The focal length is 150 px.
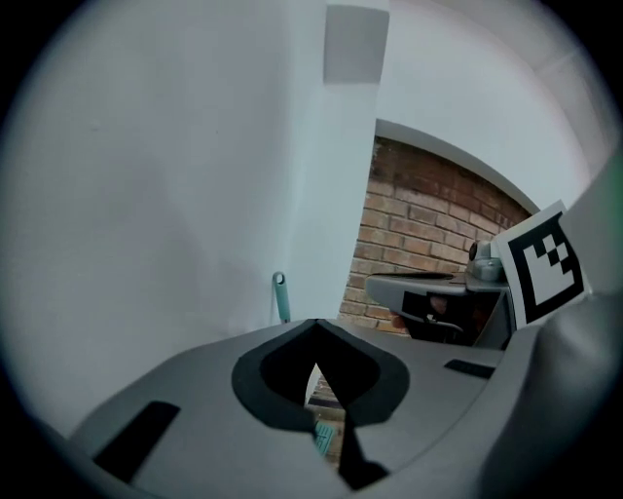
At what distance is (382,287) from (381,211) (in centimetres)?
42.5

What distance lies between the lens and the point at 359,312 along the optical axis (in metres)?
0.548

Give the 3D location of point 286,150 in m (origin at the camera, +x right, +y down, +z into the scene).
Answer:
(-0.043, -0.164, 0.218)

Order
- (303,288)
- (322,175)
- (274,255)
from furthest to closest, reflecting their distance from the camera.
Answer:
1. (303,288)
2. (322,175)
3. (274,255)

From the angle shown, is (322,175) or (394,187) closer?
(322,175)

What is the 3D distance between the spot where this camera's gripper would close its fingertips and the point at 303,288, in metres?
0.256

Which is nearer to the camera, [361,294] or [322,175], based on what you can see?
[322,175]

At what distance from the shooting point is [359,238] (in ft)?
1.657

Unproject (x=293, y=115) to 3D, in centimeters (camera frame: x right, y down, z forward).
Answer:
(-3.2, -22.8, 20.0)

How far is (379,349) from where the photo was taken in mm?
61

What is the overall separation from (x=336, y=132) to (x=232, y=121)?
278mm

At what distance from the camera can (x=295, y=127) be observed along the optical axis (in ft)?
0.729

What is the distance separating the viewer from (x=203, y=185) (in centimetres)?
9.9

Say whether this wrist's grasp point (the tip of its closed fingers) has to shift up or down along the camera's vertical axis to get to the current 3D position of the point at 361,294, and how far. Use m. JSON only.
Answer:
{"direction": "down", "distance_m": 0.125}

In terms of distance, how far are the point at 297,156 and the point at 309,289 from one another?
30.6 centimetres

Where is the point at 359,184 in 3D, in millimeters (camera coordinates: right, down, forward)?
(105, -142, 304)

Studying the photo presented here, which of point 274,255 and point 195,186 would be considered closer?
point 195,186

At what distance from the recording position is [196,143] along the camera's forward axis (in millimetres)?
77

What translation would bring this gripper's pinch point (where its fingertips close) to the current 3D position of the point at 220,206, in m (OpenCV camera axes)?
(-0.095, -0.094, 0.013)

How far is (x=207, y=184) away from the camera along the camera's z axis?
0.102 m

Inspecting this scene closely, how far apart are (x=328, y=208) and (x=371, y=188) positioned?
0.844ft

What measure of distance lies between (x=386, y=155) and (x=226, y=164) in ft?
1.786

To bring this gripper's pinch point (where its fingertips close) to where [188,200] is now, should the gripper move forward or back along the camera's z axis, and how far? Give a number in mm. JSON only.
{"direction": "back", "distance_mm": 22}

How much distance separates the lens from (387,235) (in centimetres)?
48.9

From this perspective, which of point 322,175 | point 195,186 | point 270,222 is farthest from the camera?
point 322,175

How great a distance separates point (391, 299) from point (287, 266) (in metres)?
0.267

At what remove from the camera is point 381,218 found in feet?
1.591
